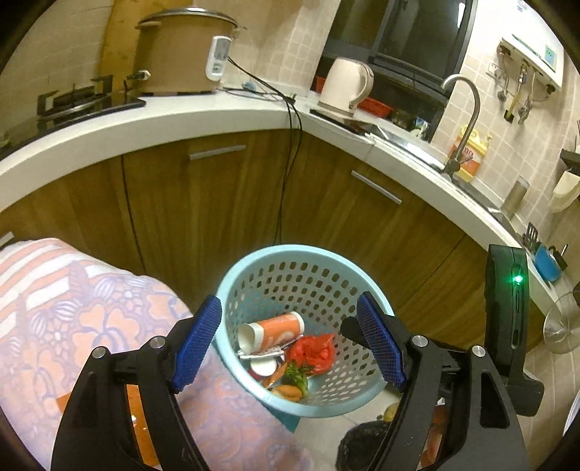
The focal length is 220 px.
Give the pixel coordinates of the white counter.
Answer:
[109, 134]

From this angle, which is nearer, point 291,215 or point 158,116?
point 158,116

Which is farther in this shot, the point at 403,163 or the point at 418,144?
the point at 418,144

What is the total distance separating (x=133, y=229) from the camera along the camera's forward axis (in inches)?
13.79

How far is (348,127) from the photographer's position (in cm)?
46.6

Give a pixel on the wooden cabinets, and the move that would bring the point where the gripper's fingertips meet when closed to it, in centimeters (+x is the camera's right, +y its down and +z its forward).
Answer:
[218,203], offset (-17.4, -12.4, 38.6)

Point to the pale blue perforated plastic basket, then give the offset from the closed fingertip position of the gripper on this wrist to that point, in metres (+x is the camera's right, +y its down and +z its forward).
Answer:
(254, 268), offset (-0.054, 0.008, 0.201)

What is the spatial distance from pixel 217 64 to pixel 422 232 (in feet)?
2.088

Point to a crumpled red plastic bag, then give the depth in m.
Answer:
[314,353], 0.390 m

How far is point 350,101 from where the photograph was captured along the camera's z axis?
71.1 centimetres

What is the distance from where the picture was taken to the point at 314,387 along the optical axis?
392mm

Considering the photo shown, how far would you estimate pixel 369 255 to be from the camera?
583 millimetres

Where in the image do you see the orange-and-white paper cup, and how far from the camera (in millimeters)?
(272, 332), 356 millimeters

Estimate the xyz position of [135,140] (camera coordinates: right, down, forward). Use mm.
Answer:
(-230, -148, 249)

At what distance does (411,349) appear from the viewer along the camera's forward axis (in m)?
0.069

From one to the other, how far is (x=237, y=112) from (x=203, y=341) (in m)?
0.410

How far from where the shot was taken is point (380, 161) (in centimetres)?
44.8

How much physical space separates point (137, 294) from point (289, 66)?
3.542 feet

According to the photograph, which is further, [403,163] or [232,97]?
[232,97]

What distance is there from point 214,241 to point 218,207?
0.110 meters

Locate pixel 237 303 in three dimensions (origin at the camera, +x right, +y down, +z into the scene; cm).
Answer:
(-8.2, 9.9, 33.4)

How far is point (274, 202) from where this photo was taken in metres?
0.713
